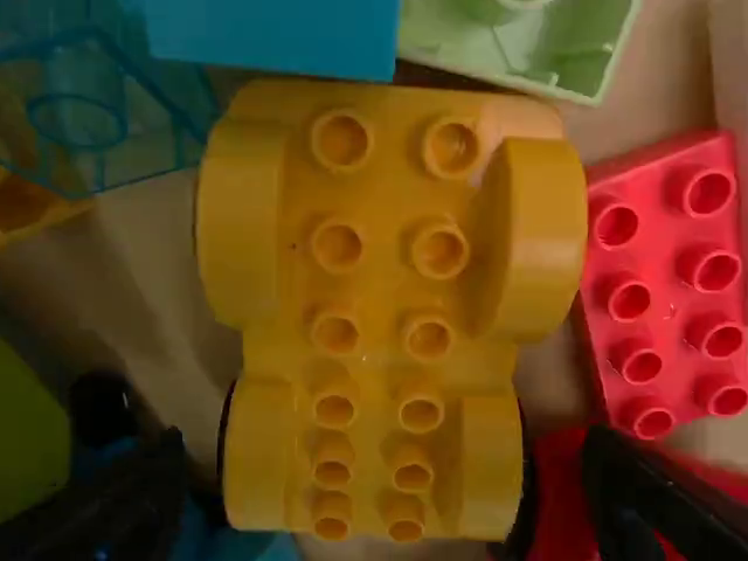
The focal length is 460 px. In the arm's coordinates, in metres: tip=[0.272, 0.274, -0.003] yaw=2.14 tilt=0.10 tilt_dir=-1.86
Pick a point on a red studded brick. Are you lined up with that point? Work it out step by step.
Red studded brick: at (671, 288)
Spot straight below the gripper: (386, 450)
Gap right in the picture: about 0.058 m
Gap up in the picture: about 0.032 m
Picture right, in the arm's axes = (cos(yaw), sin(yaw)) = (cos(2.14), sin(2.14)) = (-0.539, 0.842)
Picture up, in the arm's axes = (-sin(yaw), cos(yaw)) = (-0.842, -0.539)
Move = gap right * picture right + gap up * picture up = 0.058 * (-0.539, 0.842) + 0.032 * (-0.842, -0.539) = (-0.058, 0.032) m
Target = tip + move = (0.272, 0.274) + (-0.058, 0.032) = (0.214, 0.306) m
Length of the move = sqrt((-0.058)^2 + 0.032^2) = 0.066 m
Lined up (within 0.02 m)? 0.066 >= 0.02, so no
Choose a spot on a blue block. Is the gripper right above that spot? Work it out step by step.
Blue block: at (275, 35)
Spot straight below the gripper: (386, 450)
Gap right in the picture: about -0.012 m
Gap up in the picture: about 0.075 m
Picture right, in the arm's axes = (cos(yaw), sin(yaw)) = (cos(2.14), sin(2.14)) = (-0.539, 0.842)
Picture up, in the arm's axes = (-sin(yaw), cos(yaw)) = (-0.842, -0.539)
Move = gap right * picture right + gap up * picture up = -0.012 * (-0.539, 0.842) + 0.075 * (-0.842, -0.539) = (-0.057, -0.051) m
Target = tip + move = (0.272, 0.274) + (-0.057, -0.051) = (0.215, 0.223) m
Length of the move = sqrt((-0.057)^2 + (-0.051)^2) = 0.076 m
Lined up (within 0.02 m)? 0.076 >= 0.02, so no
